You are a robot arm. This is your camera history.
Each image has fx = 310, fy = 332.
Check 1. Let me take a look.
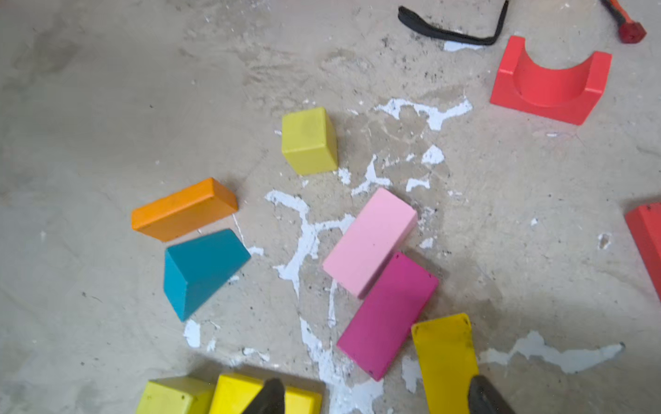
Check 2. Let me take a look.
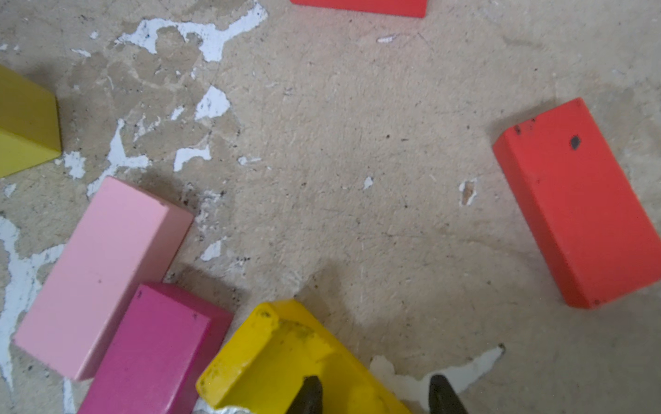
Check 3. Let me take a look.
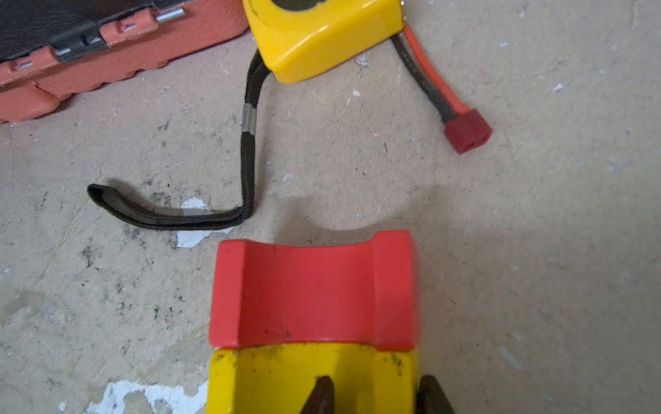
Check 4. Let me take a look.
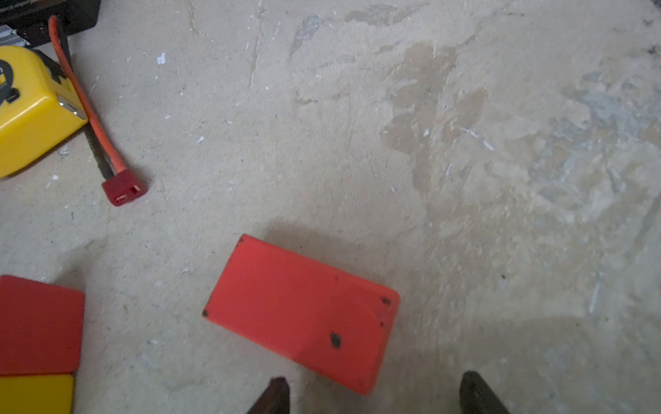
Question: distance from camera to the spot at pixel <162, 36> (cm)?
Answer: 20.4

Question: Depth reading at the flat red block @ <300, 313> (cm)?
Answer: 10.0

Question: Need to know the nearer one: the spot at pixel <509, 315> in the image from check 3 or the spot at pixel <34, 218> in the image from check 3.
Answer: spot at pixel <509, 315> in the image from check 3

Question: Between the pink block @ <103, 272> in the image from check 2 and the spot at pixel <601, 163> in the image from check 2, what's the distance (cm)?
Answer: 17.1

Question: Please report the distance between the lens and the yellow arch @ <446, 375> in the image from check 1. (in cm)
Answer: 14.5

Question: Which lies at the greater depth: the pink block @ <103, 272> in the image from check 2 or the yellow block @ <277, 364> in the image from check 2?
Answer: pink block

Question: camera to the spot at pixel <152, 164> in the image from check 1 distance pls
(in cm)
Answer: 28.1

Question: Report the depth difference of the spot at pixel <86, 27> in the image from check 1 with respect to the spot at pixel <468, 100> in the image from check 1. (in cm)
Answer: 16.8

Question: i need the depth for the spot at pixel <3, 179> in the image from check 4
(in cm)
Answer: 18.9

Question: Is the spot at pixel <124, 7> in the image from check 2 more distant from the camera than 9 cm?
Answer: yes

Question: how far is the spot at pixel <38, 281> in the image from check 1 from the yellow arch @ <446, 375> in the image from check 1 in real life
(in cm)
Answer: 30.1

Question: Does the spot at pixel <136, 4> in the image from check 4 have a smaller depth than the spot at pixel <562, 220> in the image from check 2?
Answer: no

